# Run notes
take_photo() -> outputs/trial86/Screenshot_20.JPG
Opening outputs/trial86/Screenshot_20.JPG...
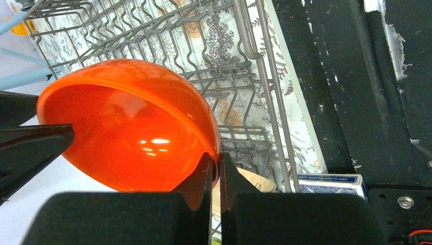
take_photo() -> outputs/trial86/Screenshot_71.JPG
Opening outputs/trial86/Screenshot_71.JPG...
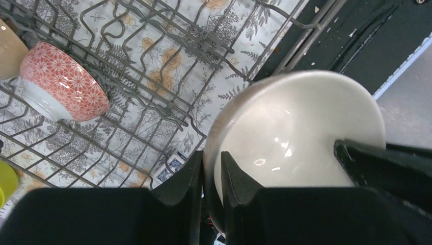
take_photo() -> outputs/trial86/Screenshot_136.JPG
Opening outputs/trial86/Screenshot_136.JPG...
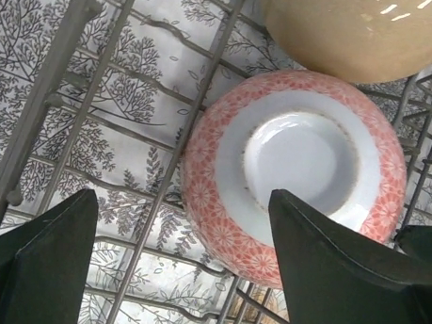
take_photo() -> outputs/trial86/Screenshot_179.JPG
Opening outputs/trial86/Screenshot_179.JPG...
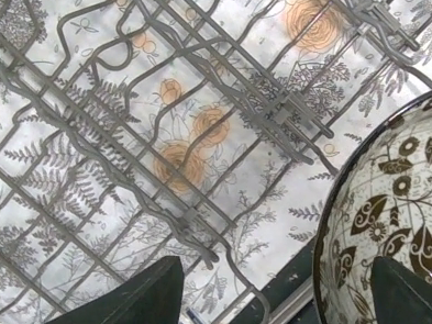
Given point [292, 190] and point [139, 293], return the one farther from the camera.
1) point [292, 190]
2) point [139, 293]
1
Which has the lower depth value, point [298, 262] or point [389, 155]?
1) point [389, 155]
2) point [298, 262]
1
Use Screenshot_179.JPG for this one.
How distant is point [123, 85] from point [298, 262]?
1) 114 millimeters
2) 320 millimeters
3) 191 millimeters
3
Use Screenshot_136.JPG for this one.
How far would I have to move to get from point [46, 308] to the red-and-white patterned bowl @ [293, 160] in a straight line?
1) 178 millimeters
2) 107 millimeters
2
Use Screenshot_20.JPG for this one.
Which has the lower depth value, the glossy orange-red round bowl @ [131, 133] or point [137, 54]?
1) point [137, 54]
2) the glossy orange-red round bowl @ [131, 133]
2
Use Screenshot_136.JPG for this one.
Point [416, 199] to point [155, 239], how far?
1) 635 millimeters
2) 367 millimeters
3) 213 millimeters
3
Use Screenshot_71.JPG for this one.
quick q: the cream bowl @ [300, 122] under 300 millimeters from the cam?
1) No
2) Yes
2
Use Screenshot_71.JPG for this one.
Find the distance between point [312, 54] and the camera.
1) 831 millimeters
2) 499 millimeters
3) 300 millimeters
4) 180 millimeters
3
